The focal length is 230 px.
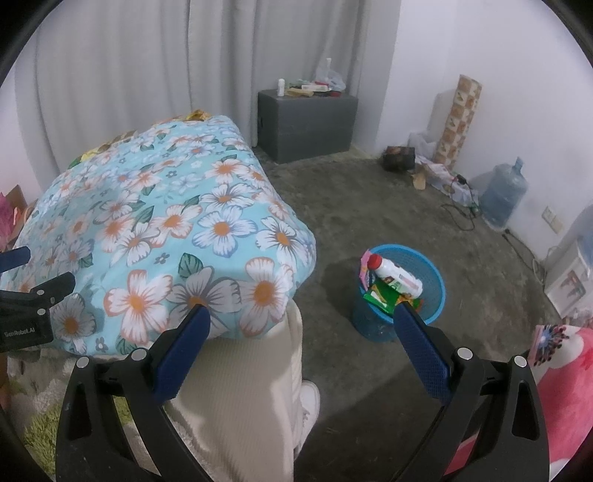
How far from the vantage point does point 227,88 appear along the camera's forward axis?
3.337 ft

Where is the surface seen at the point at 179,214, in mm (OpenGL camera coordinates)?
(-126, 33, -216)

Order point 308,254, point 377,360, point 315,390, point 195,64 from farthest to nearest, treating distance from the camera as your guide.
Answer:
point 195,64
point 377,360
point 315,390
point 308,254

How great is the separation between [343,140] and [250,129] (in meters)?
0.600

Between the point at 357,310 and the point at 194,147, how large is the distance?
0.563m

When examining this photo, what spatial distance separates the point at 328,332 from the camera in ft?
2.105

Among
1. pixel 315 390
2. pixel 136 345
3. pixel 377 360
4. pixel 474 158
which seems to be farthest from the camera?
pixel 474 158

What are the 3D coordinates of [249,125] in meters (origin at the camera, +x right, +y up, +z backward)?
(-0.297, 0.718, -1.222)

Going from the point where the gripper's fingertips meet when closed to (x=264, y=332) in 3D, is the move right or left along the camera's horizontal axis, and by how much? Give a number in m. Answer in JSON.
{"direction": "left", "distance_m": 0.028}

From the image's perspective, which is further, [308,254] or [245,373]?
[308,254]

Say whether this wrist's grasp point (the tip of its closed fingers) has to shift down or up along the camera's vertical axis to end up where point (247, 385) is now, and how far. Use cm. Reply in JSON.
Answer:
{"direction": "down", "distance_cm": 8.7}

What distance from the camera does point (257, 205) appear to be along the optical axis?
9.12 inches

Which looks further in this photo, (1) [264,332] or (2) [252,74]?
(2) [252,74]

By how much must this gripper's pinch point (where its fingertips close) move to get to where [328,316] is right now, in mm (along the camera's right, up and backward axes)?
(88, -182, -547)

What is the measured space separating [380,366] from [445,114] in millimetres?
1795

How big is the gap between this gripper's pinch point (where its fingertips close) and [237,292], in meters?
0.058

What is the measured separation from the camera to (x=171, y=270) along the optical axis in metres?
0.167

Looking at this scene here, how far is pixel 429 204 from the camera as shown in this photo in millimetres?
1130

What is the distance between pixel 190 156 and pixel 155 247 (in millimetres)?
196

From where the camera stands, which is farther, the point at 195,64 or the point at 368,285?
the point at 195,64

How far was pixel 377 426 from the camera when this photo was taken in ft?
1.452

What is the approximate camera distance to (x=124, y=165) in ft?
1.029

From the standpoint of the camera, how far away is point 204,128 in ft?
1.347

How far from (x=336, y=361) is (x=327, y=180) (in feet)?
2.998

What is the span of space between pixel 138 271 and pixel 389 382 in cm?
65.6

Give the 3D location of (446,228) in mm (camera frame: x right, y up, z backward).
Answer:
(756, 88, -1005)
